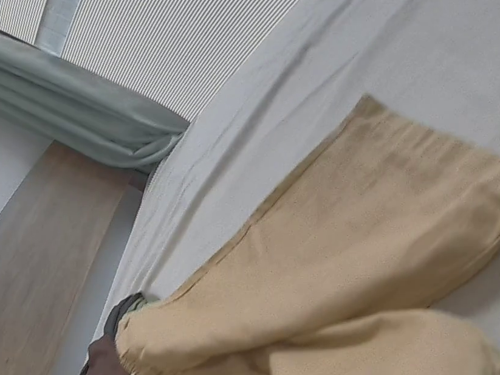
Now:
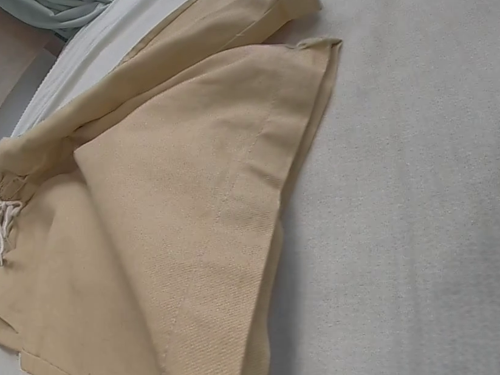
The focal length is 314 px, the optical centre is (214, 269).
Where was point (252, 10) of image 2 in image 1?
[479, 227]
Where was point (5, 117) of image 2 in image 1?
[105, 258]
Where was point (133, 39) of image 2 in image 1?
[246, 191]
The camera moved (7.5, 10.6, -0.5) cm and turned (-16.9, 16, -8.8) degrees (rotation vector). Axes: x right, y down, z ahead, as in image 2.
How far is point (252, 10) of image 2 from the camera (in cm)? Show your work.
Same point in image 1: (479, 227)
Lens distortion: too large to triangulate
Depth ≈ 15.0 cm
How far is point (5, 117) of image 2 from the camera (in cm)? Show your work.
Same point in image 1: (105, 258)
Lens distortion: too large to triangulate
Depth ≈ 93.7 cm
